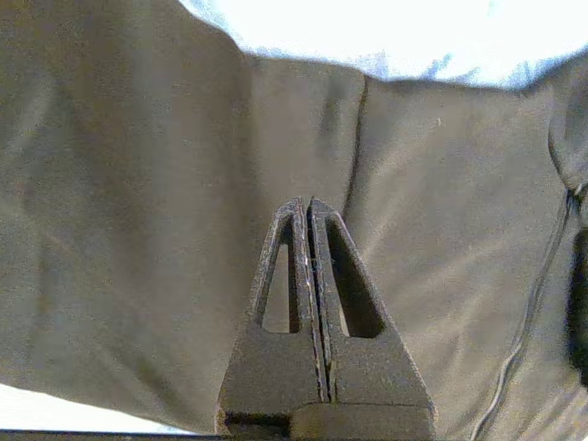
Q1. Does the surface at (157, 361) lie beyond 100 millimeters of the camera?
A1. yes

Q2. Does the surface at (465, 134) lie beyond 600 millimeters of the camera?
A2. no

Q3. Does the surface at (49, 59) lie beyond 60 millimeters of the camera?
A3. yes

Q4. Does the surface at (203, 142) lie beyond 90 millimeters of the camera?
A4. yes

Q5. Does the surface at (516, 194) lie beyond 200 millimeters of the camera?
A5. yes

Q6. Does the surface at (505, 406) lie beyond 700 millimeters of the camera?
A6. no

